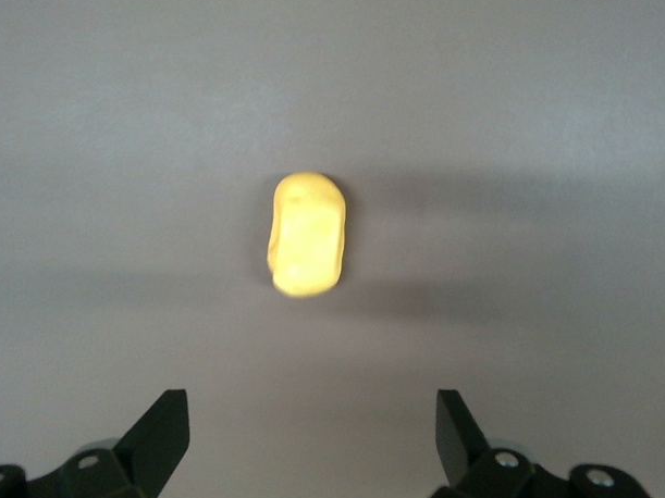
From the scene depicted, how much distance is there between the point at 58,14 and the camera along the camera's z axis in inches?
12.15

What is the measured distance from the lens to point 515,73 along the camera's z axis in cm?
31.0

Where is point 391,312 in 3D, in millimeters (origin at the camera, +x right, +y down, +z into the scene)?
(49, 53, 349)

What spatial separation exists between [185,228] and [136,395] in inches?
6.21

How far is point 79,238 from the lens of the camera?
1.120 feet

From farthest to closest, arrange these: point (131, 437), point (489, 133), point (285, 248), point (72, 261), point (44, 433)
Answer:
point (44, 433)
point (72, 261)
point (489, 133)
point (285, 248)
point (131, 437)

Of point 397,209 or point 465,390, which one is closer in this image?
point 397,209

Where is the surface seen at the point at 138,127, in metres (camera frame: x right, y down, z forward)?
(-0.147, -0.092, 0.324)

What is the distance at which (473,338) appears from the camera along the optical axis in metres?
0.35

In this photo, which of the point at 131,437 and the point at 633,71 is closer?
the point at 131,437

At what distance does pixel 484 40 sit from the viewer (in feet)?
1.00

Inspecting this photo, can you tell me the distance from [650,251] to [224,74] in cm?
36.2

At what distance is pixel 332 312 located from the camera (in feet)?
1.15

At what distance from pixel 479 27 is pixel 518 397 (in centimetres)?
30.1

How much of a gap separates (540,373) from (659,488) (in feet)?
0.55

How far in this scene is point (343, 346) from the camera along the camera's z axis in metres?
0.35

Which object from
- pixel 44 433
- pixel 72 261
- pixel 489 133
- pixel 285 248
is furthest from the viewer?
pixel 44 433

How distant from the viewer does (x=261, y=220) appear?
1.102 feet

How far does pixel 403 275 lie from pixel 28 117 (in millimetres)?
313

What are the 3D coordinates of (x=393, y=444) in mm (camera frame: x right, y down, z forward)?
(55, 176, 373)

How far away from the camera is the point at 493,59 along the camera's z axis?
30.8 centimetres

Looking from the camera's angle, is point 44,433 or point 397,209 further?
point 44,433

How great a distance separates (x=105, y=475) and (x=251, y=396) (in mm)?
279
